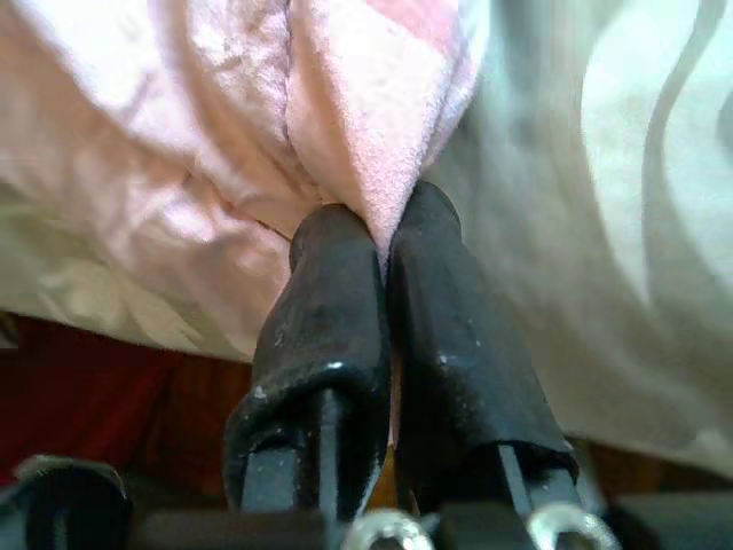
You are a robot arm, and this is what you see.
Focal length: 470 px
Has the spot at pixel (133, 324) got more than 10 cm of space between it and the camera? Reply YES or NO. YES
Tell me the distance from the viewpoint to the spot at pixel (361, 56). 7.7 cm
What is the distance between the spot at pixel (607, 366) and the spot at pixel (684, 316), measured point to point? 2.4 cm
the spot at pixel (99, 92) further from lens than the spot at pixel (377, 455)
Reply YES or NO. YES
how far away is the spot at pixel (133, 324) from the spot at pixel (377, 455) 15.8 cm
